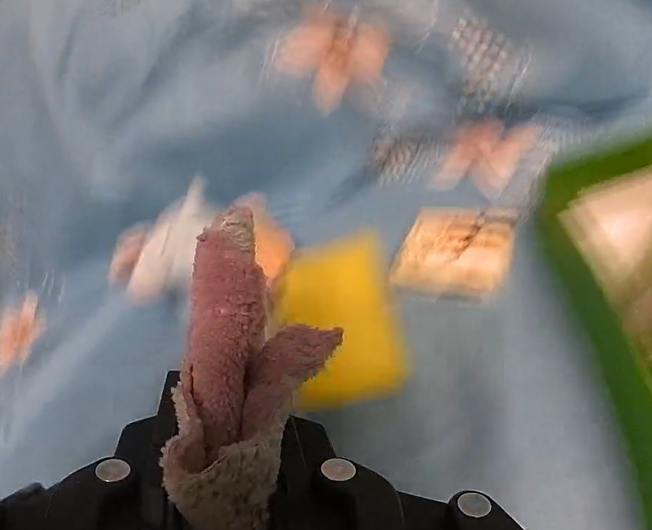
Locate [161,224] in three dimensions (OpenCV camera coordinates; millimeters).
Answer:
(-125, -32, 326)

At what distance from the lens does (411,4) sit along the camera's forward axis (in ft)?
1.056

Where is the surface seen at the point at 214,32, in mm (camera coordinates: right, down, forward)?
(-88, -204, 347)

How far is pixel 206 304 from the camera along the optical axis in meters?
0.115

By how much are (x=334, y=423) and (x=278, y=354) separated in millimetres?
168

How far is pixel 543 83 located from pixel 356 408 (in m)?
0.321

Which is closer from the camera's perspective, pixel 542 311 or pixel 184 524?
pixel 184 524

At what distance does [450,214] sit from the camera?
0.310 meters

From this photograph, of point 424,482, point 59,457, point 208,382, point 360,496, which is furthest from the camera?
point 59,457

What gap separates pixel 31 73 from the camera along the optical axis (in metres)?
0.361

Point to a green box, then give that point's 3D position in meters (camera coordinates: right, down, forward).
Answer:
(591, 324), at (0.151, 0.032, 0.219)

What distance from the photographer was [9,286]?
50.5 centimetres

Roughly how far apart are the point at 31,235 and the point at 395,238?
425 millimetres

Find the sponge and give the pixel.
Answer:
(343, 324)

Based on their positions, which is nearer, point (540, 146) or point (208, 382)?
point (208, 382)

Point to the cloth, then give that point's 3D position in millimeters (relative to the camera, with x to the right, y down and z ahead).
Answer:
[230,296], at (-25, 8, 116)

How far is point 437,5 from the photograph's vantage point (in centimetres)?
32.5

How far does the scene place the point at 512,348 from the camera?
25.2 cm

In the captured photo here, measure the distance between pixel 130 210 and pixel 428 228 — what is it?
30.7cm

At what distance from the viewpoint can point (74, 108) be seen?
378 mm

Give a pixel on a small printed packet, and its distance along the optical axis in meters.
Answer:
(454,251), 0.287 meters
